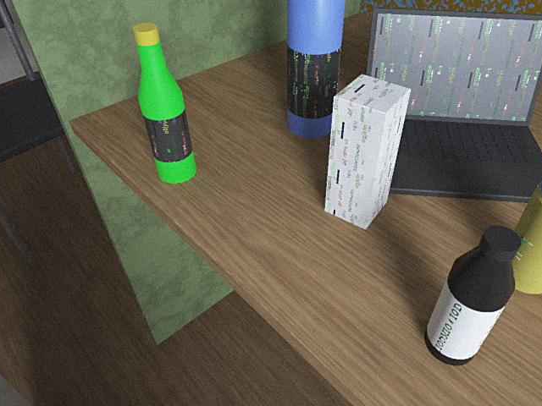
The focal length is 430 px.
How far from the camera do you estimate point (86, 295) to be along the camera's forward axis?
1.534m

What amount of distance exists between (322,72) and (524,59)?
35.4cm

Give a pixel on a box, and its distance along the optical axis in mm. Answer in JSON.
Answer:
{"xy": [364, 147], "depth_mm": 514}

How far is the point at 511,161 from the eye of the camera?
0.680m

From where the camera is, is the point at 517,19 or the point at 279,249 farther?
the point at 517,19

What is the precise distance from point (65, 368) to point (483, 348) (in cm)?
127.4

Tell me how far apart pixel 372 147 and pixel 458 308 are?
20.9cm

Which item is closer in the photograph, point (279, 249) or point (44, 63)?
point (279, 249)

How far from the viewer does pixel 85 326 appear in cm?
144.3

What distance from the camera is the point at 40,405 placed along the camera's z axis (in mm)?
1263

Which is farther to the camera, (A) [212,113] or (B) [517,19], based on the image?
(A) [212,113]

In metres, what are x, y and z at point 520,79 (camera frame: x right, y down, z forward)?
(0.435, -0.217, 0.722)

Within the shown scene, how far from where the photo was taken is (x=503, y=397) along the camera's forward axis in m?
0.422

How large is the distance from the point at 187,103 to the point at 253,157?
0.226 meters

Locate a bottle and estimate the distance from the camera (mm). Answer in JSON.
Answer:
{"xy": [472, 297], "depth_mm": 371}

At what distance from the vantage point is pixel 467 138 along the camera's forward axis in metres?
0.732

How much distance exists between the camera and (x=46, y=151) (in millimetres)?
2163

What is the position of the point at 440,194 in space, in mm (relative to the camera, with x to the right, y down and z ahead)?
(258, -14, 636)

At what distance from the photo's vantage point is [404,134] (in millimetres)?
743
